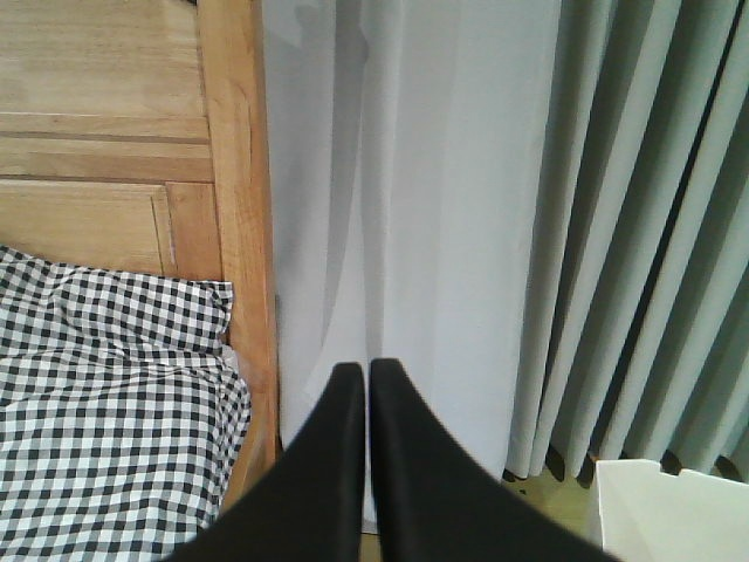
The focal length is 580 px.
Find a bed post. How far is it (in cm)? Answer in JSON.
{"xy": [229, 24], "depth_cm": 67.3}
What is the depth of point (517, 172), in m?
0.846
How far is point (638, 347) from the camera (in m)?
1.087
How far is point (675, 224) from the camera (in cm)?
97.1
